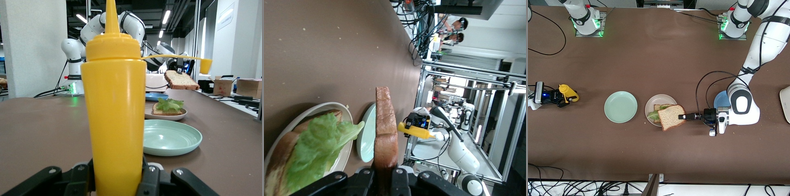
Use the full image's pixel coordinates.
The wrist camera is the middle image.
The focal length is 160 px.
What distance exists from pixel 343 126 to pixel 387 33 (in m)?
0.362

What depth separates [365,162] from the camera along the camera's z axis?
56.7 centimetres

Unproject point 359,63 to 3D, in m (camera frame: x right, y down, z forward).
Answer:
(-0.091, -0.089, 0.389)

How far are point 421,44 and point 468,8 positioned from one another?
348 millimetres

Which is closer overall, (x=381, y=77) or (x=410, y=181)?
(x=410, y=181)

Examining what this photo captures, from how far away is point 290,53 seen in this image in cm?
21.2

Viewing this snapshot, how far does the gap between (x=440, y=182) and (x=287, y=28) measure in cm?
24.4

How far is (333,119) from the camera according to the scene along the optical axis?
0.866 ft

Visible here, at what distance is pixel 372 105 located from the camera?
49.9 cm

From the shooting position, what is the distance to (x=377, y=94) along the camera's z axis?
0.189 meters

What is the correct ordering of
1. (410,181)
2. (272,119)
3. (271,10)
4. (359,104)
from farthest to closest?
(359,104) → (272,119) → (271,10) → (410,181)

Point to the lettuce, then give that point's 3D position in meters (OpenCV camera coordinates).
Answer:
[317,143], at (-0.114, 0.063, 0.229)

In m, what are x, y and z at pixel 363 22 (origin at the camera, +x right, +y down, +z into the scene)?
(-0.078, -0.181, 0.370)

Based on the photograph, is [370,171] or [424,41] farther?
[424,41]

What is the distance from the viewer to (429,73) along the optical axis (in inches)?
80.70

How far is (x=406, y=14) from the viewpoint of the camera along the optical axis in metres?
0.633

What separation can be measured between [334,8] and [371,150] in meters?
0.449

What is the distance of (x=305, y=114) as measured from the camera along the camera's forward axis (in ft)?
0.767
